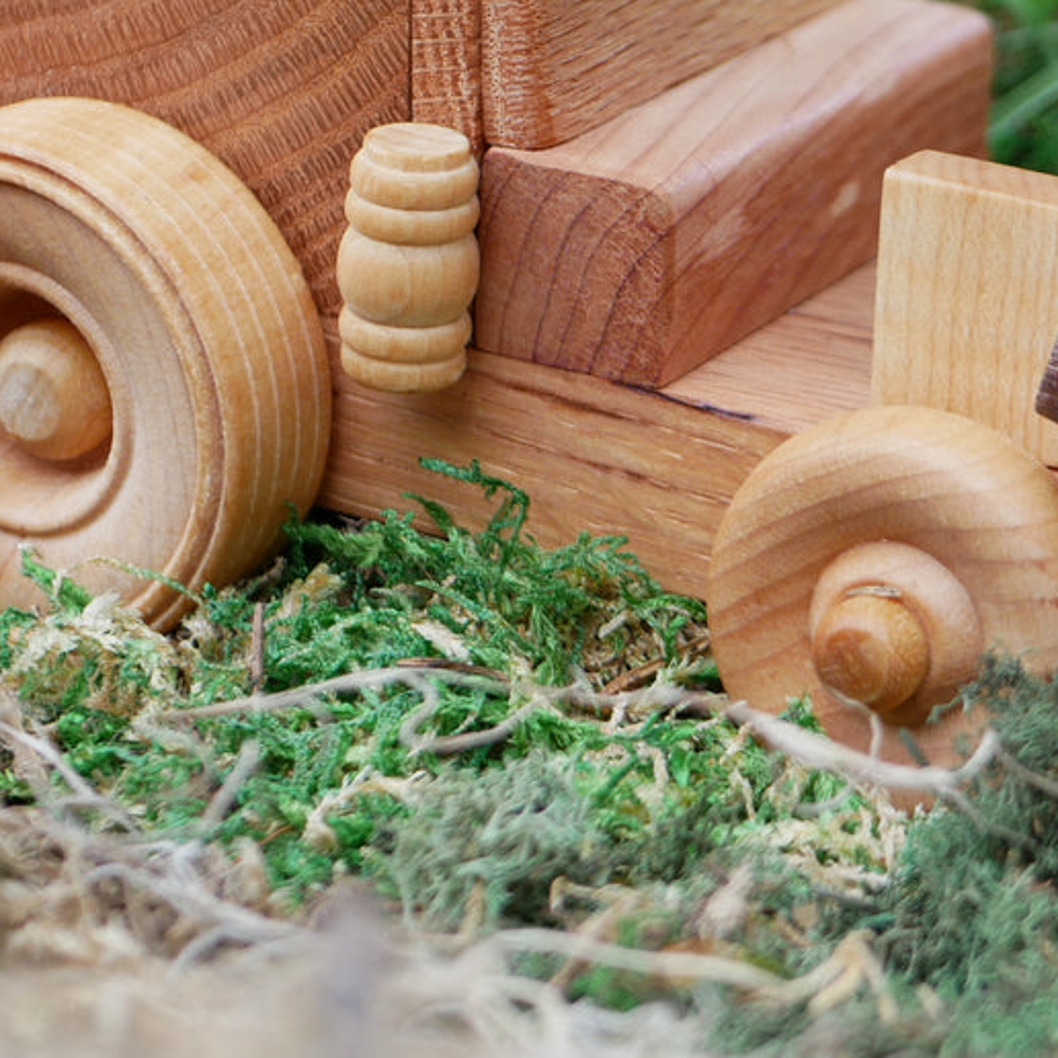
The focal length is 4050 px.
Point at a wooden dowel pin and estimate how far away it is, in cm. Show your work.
Pixel: (411, 259)
Opposite edges: (400, 390), (419, 124)
Apparent size = √((419 - 400)² + (390 - 124)²) = 267 px
Actual size ≈ 2.9 cm
Distance = focal length × actual size / apparent size = 4050 × 2.9 / 267 = 44.0 cm
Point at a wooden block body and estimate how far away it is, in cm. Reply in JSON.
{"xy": [819, 382], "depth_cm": 44.8}
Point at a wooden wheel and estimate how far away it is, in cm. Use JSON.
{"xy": [54, 359], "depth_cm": 45.3}
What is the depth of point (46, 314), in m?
0.465
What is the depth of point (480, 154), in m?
0.443
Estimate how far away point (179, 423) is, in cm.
44.5
